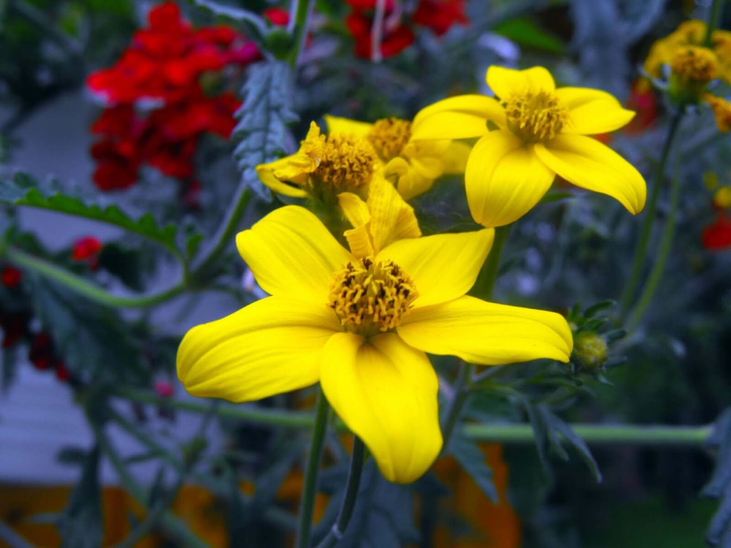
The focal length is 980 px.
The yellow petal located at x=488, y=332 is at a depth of 98 millimetres.
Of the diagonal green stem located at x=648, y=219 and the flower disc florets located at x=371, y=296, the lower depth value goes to the flower disc florets.
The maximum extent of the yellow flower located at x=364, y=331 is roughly 39 millimetres.
